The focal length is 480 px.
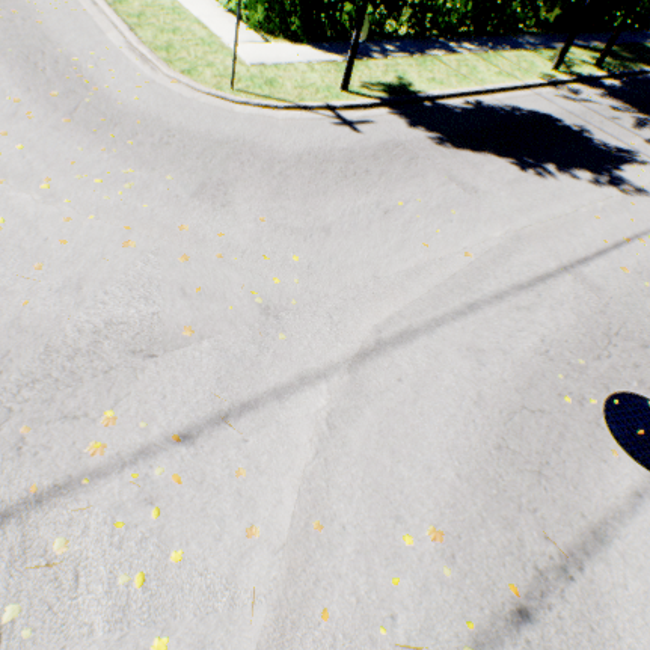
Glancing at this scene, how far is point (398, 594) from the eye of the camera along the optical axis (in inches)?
164

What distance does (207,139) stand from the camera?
804cm

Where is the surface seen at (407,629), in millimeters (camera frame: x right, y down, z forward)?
(635, 2376, 4025)

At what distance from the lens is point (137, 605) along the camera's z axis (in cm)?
368

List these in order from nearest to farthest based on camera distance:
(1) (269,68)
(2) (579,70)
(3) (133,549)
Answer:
1. (3) (133,549)
2. (1) (269,68)
3. (2) (579,70)

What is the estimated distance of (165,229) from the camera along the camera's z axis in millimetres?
6344

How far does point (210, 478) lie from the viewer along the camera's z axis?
14.4 feet

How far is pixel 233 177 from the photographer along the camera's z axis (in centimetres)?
748

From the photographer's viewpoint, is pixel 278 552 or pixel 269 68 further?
pixel 269 68

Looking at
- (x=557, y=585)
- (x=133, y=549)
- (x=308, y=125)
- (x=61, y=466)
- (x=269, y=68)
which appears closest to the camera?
(x=133, y=549)

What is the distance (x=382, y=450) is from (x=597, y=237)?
6230 mm

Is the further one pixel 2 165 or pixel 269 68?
pixel 269 68

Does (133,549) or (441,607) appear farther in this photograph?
(441,607)

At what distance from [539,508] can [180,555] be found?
11.1ft

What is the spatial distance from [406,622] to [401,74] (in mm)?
11568

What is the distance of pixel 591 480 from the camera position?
5.33 meters

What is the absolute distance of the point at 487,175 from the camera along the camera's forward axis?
935 cm

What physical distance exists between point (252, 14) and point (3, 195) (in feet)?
27.0

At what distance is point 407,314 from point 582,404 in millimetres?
2271

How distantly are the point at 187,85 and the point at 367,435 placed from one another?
783 cm

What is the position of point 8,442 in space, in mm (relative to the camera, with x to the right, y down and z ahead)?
(-2800, 1029, 4171)

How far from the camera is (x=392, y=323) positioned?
6161 millimetres

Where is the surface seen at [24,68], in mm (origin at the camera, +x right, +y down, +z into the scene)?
(-5604, -4785, 8343)
